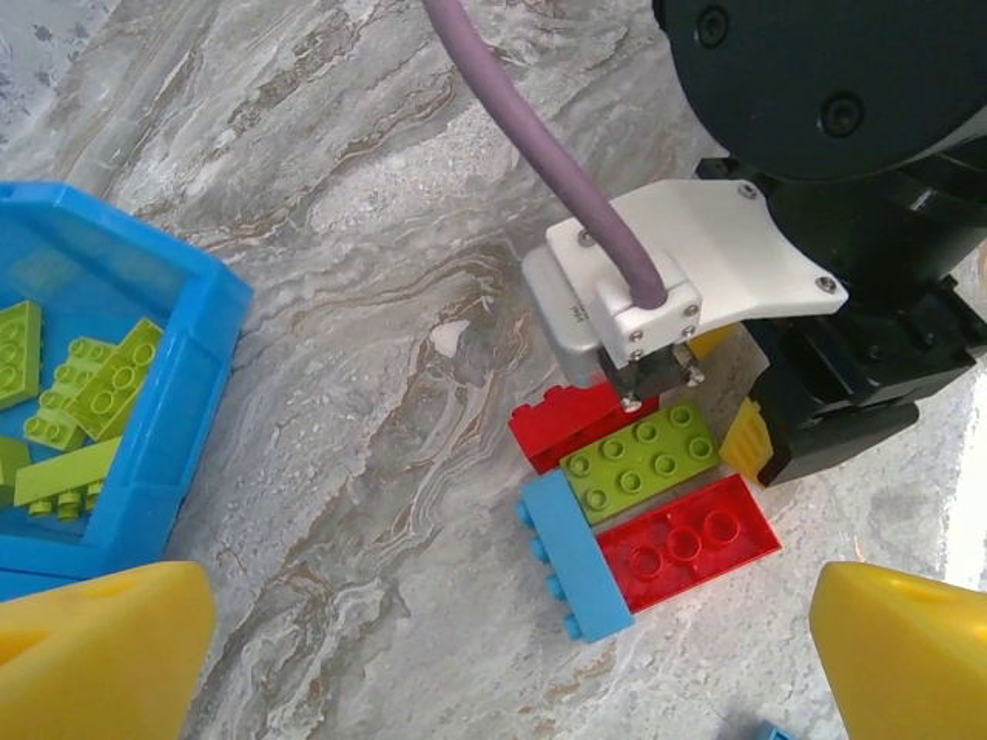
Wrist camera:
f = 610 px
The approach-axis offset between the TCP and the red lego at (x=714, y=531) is 117 mm.
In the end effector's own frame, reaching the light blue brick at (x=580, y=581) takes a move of 27 mm to the right, 98 mm down and 102 mm forward.
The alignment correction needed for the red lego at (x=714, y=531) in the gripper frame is 81 mm to the right and 86 mm down.
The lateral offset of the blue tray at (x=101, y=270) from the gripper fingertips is 207 mm to the left.
